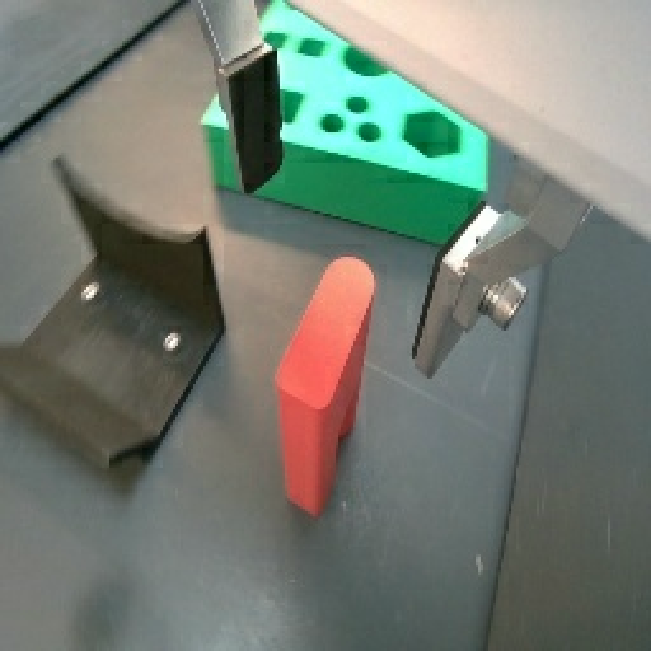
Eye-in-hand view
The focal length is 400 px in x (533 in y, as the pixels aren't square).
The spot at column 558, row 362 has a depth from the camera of 262 millimeters.
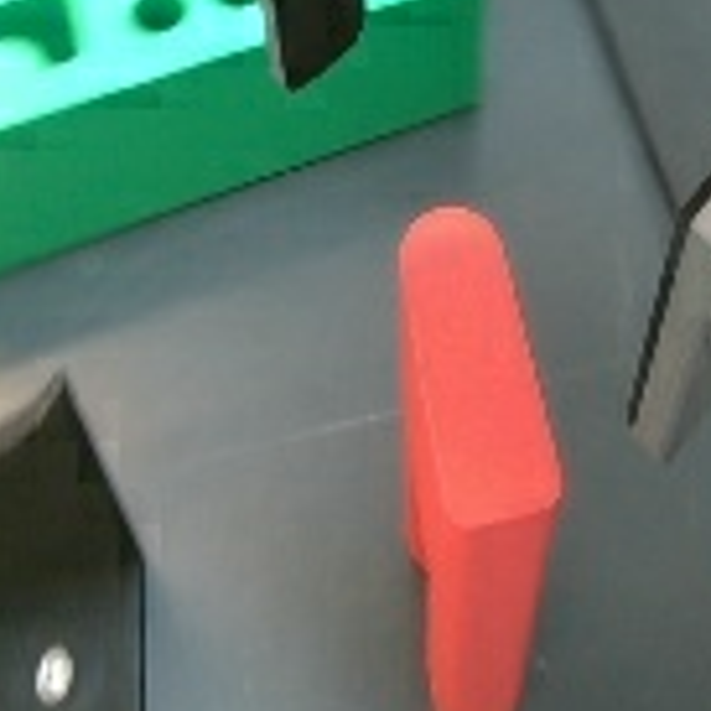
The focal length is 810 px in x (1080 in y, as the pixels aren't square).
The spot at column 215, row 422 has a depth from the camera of 289 millimeters.
